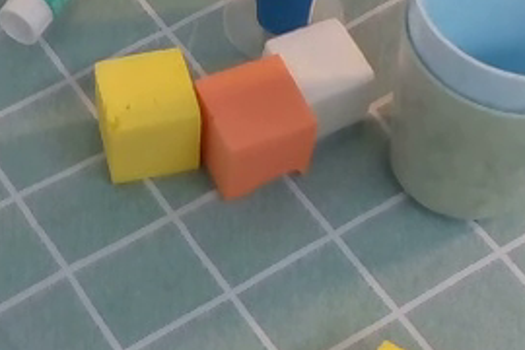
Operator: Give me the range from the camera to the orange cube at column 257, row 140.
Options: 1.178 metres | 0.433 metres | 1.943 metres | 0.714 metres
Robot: 0.433 metres
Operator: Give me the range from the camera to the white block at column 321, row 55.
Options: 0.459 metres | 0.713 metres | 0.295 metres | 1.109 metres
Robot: 0.459 metres
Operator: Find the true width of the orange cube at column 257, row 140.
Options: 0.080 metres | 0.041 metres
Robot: 0.041 metres
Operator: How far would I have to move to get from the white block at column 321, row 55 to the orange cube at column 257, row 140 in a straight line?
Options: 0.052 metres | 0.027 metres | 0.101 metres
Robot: 0.052 metres
